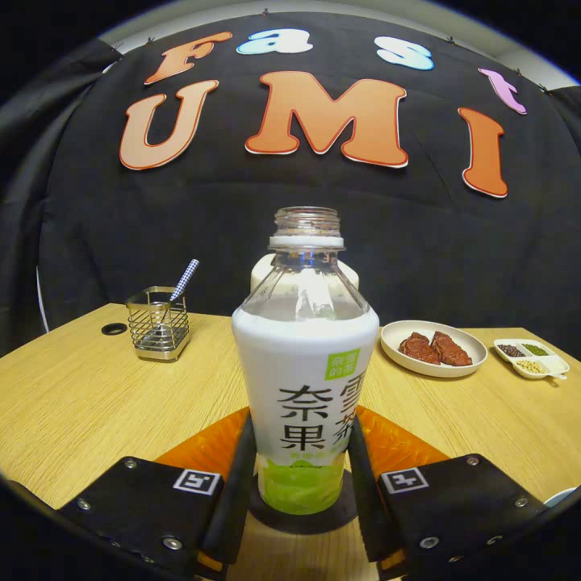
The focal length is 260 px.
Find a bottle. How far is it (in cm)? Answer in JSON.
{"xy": [305, 319], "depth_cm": 8.2}
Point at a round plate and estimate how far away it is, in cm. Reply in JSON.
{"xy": [398, 329], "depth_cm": 46.2}
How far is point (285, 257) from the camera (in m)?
0.095
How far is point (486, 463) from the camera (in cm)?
5.8
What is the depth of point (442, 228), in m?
0.510
